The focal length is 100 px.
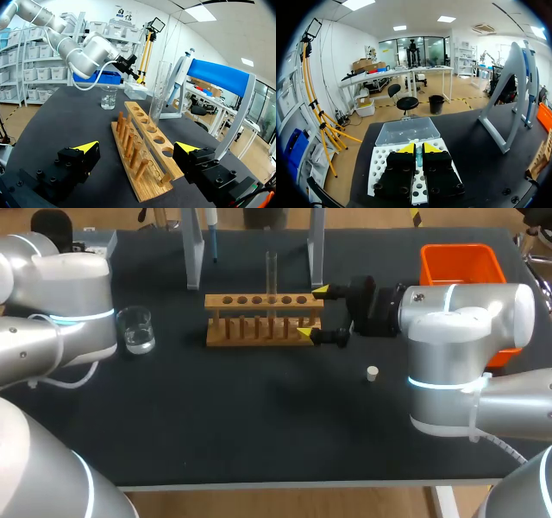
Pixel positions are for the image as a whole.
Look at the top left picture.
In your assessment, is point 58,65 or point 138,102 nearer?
point 138,102

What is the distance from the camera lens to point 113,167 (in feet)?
0.603

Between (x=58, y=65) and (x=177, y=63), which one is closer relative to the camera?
(x=177, y=63)

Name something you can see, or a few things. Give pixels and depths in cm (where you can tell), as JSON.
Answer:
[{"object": "water beaker", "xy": [108, 97]}, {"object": "wooden rack", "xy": [142, 149], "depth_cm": 21.8}, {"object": "clear test tube", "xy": [159, 90]}]

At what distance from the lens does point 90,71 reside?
37.4 centimetres

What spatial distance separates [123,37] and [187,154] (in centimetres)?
188.0

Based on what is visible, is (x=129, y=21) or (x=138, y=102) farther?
(x=129, y=21)

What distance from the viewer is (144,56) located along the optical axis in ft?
5.456

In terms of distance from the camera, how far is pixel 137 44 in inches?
71.04

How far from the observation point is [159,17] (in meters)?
1.997

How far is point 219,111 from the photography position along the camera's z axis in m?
1.336

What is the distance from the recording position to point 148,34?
1.542 m

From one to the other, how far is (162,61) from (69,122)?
0.316 m

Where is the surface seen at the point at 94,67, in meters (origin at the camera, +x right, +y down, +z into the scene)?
(-0.173, -0.146, 0.374)

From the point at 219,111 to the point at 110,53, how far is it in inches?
69.43

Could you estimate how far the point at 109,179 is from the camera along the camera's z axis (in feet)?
0.511

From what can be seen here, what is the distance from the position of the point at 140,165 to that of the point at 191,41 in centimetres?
366.2

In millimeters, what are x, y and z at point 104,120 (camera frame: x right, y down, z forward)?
(-114, 56, 339)
